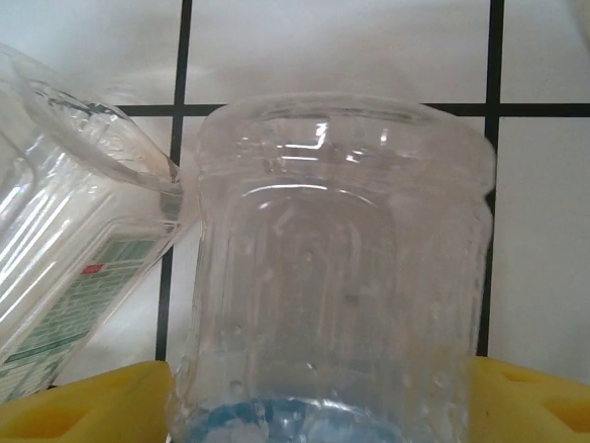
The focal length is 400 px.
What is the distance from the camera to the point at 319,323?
4.31 inches

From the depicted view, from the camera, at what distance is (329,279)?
0.112 meters

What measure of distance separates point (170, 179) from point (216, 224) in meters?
0.021

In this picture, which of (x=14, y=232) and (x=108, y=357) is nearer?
(x=14, y=232)

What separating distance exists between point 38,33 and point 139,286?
0.103 metres

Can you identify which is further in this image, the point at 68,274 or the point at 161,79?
the point at 161,79

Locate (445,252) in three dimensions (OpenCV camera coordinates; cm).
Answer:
(4.3, 0.9, 11.3)

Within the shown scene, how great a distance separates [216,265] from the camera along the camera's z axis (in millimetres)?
124

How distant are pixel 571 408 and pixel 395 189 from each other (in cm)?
6.6

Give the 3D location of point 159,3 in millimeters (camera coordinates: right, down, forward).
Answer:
(-47, -76, 142)

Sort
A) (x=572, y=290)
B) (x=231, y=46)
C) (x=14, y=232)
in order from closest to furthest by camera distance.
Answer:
(x=14, y=232)
(x=572, y=290)
(x=231, y=46)

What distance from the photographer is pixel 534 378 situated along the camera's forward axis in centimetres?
7.4

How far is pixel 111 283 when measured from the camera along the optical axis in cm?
11.4

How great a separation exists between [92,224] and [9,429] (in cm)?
4.2

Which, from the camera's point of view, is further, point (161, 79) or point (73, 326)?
point (161, 79)

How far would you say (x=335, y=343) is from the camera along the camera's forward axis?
0.107 metres

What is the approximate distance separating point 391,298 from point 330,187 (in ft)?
0.118

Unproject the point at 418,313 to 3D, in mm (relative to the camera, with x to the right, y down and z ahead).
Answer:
(35, 26, 110)

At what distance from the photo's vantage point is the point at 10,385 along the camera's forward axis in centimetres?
10.6

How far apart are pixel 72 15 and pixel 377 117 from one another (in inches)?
4.69

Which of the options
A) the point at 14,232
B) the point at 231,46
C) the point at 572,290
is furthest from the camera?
the point at 231,46

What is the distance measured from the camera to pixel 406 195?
0.114 m

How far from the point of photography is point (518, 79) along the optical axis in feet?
0.375
